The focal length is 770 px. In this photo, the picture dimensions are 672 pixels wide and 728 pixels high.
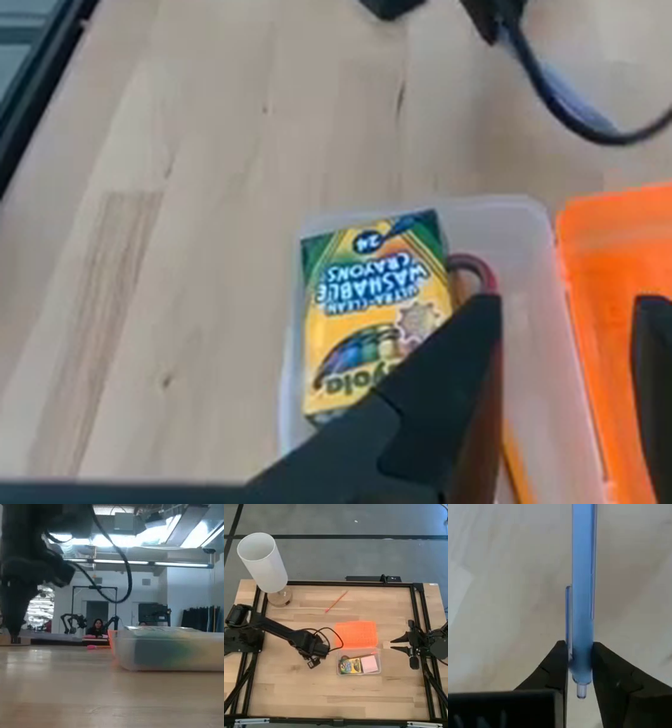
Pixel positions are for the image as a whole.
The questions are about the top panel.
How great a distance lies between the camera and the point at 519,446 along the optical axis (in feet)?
1.151

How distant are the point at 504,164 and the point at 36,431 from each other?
287 mm

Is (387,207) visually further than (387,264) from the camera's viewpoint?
Yes

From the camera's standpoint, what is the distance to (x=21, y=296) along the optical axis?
0.447 meters

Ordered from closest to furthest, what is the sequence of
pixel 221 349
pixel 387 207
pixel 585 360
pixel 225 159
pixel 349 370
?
pixel 349 370, pixel 585 360, pixel 221 349, pixel 387 207, pixel 225 159

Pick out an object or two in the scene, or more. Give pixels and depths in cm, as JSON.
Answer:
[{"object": "green-and-yellow crayon box", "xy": [374, 315], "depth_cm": 35.5}]

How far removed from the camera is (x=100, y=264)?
455mm

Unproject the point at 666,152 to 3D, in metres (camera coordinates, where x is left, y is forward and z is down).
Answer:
(-0.210, 0.457, -0.063)

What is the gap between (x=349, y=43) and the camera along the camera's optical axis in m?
0.561

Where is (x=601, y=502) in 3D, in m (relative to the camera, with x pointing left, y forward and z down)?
(-0.118, 0.328, 0.112)

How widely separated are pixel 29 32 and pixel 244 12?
1493 millimetres

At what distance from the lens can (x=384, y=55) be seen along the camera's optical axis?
54.7cm

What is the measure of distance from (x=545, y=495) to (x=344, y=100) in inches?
11.62

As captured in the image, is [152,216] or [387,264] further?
[152,216]

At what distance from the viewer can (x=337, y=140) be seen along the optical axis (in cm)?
49.7

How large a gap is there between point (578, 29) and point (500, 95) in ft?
0.329

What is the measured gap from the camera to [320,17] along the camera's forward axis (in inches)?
22.97

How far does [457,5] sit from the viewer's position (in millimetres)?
577
